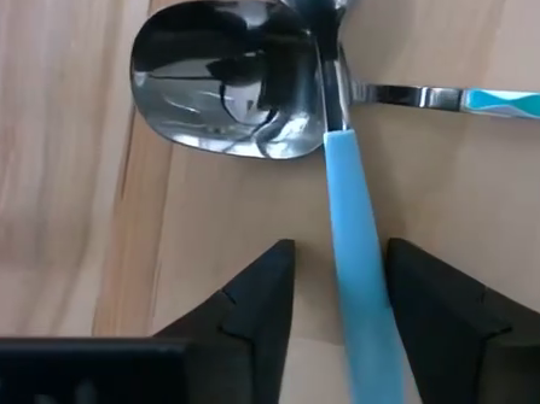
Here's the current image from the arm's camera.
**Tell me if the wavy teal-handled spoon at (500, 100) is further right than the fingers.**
yes

